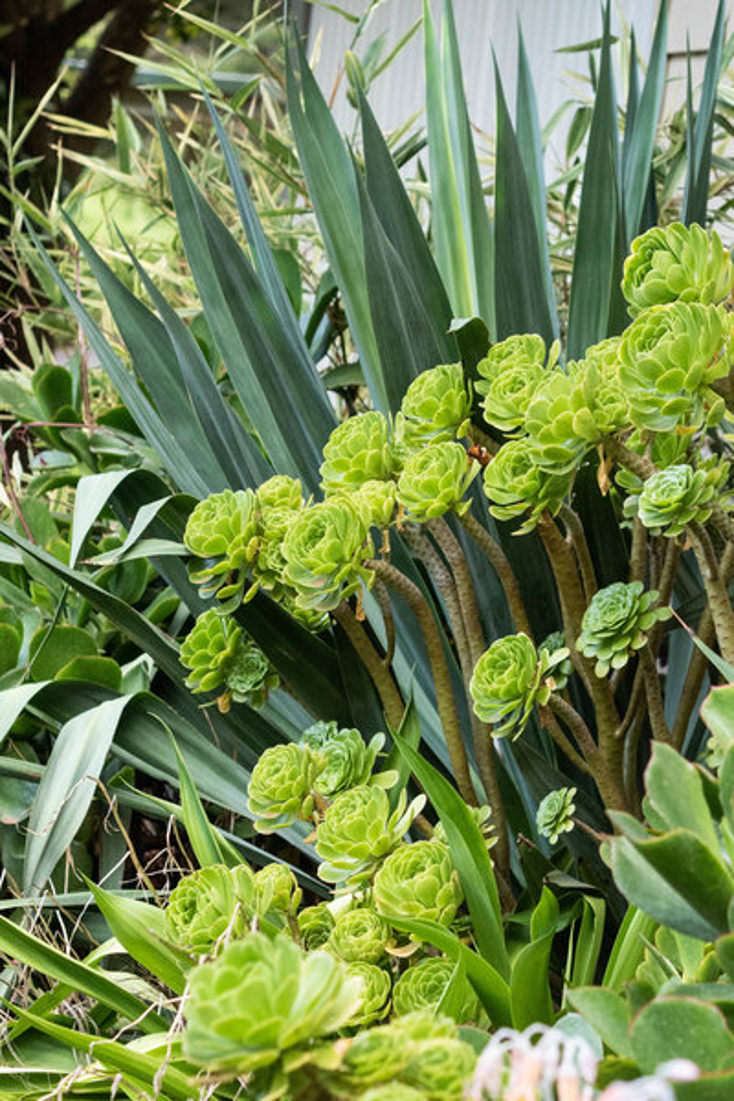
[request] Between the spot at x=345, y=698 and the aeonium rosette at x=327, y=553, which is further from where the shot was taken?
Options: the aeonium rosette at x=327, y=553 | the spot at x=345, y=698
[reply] the spot at x=345, y=698
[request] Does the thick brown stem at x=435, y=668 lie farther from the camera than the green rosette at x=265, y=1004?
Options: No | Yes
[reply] Yes
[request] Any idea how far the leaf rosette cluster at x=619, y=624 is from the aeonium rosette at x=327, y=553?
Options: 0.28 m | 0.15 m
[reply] 0.28 m
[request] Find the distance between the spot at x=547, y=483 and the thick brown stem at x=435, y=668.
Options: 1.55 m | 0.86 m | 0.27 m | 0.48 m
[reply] 0.27 m
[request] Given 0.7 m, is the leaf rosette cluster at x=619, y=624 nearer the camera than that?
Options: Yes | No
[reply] No
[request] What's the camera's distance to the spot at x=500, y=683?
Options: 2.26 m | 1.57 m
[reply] 1.57 m
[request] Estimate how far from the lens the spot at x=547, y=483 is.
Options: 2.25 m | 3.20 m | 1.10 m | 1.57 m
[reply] 1.57 m
